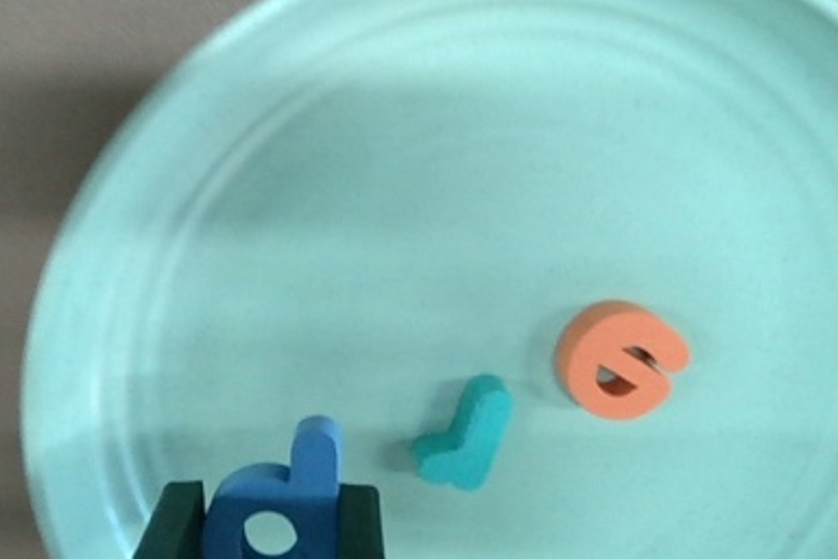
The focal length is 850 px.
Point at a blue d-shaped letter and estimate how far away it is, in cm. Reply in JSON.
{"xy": [304, 490], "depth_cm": 15.0}
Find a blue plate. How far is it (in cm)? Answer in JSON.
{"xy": [492, 127], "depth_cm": 17.3}
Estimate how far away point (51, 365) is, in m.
0.162
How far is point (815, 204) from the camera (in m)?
0.178
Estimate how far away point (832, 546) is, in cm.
19.0
